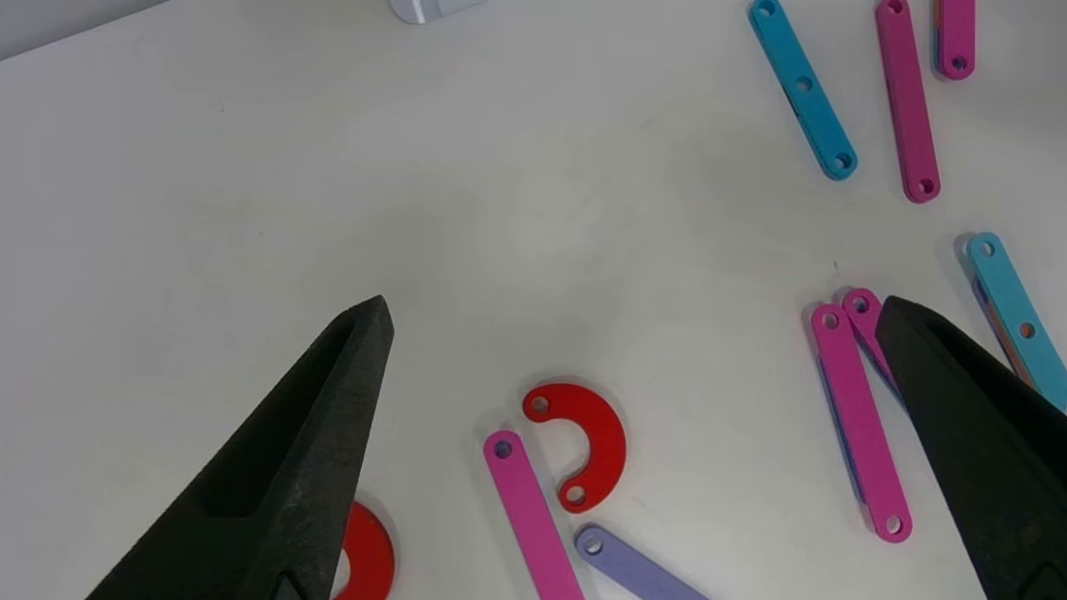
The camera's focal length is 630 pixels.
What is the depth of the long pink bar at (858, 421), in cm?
33.2
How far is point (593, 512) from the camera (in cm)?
32.8
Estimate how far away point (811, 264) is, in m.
0.353
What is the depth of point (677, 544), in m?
0.328
